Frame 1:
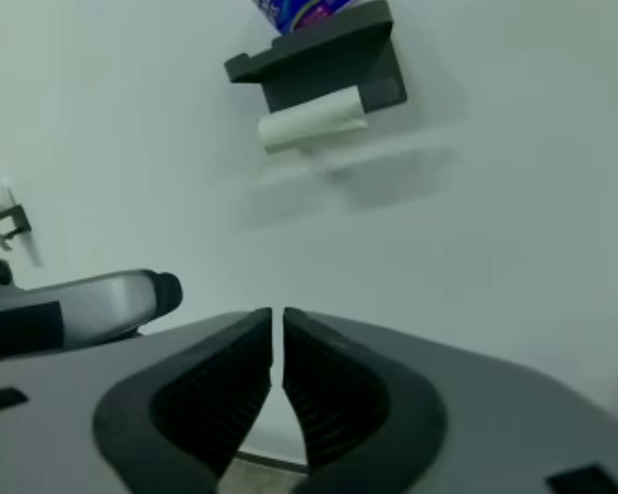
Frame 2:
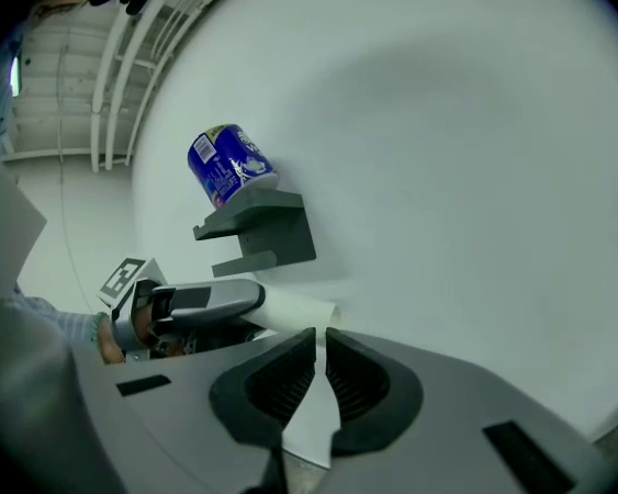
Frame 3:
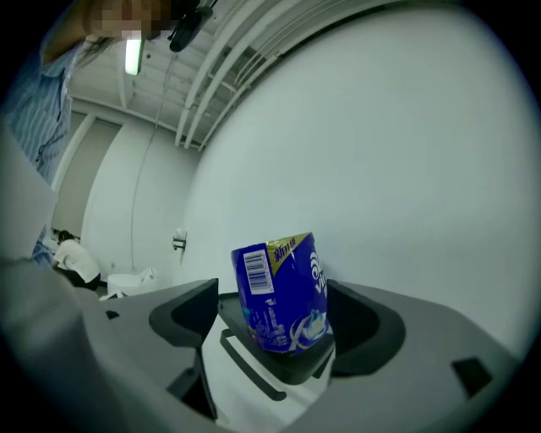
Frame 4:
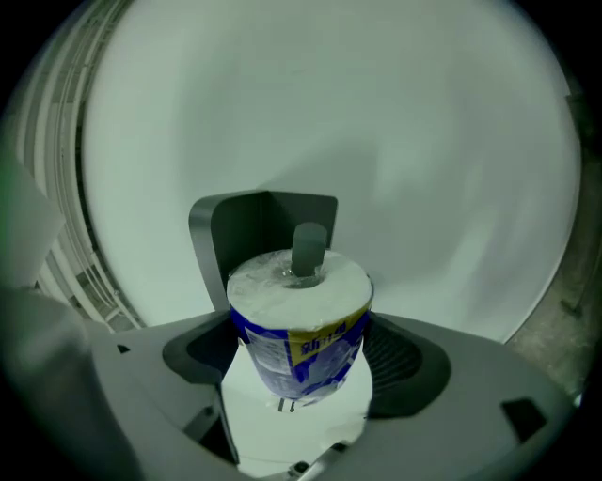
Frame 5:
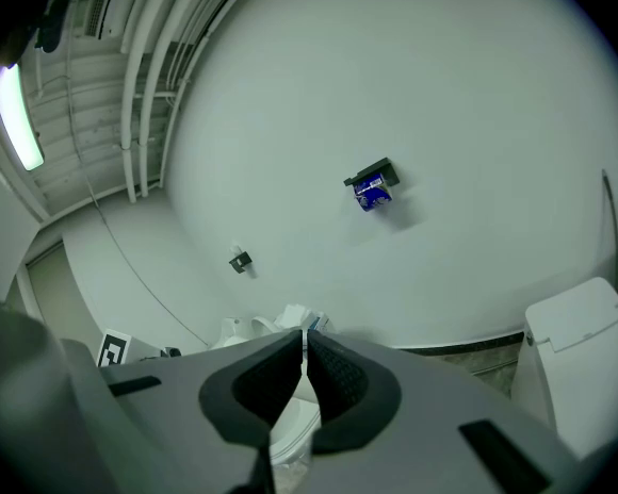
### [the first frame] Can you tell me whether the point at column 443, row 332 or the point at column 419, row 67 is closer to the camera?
the point at column 419, row 67

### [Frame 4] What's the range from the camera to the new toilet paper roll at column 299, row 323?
0.048 m

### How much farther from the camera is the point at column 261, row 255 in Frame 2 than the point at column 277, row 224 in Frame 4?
0.027 m

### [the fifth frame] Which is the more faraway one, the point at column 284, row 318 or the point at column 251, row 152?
the point at column 251, row 152

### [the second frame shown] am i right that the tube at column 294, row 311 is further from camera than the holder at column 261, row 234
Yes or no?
no

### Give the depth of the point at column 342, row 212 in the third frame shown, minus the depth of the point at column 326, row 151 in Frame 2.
-0.042 m

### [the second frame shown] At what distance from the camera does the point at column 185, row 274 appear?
0.544 m

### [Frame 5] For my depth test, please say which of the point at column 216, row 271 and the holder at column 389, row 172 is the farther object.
the point at column 216, row 271

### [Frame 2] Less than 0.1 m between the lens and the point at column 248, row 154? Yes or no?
no

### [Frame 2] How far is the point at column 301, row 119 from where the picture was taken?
0.217 m

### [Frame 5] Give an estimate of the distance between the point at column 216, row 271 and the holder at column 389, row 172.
1.975 m

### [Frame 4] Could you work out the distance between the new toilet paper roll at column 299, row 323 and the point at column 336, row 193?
0.129 m

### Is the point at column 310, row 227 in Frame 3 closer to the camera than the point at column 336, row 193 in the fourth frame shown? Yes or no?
no

